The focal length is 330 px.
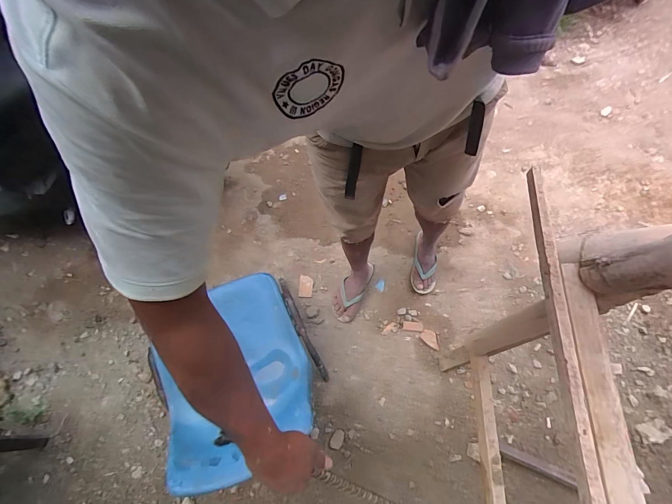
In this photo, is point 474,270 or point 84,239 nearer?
point 474,270

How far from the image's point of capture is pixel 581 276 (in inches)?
19.30

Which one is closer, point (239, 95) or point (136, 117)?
point (136, 117)

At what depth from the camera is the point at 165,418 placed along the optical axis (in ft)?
3.677

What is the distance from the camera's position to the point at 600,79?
167.6 cm

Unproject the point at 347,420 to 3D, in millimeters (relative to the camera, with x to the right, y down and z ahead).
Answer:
(40, 573, 1110)

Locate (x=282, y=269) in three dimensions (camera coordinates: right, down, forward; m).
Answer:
(-0.225, 0.073, 1.376)

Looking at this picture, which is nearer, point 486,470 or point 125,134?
point 125,134

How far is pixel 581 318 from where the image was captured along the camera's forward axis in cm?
47.1

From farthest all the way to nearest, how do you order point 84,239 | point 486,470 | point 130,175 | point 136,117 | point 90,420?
point 84,239, point 90,420, point 486,470, point 130,175, point 136,117

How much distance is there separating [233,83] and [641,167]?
75.69 inches

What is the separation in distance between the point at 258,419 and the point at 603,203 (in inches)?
65.18

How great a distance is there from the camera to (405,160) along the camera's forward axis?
667 mm

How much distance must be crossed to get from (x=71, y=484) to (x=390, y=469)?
3.366 ft

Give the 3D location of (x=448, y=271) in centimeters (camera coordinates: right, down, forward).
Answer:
(45.4, 7.7, 131.8)

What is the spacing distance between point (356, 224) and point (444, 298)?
0.585 m

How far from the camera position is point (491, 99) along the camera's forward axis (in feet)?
1.835

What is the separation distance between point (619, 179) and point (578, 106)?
0.448 meters

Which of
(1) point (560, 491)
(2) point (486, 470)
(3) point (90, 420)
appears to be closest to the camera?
(2) point (486, 470)

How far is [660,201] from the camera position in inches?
54.38

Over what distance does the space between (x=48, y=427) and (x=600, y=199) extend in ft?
7.573

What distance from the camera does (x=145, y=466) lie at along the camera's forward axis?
1058mm

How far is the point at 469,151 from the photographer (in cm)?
63.5
